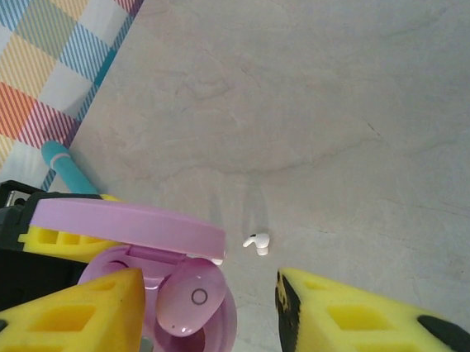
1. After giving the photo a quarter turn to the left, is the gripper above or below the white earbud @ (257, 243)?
below
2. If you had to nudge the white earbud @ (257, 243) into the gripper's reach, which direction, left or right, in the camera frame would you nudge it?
left
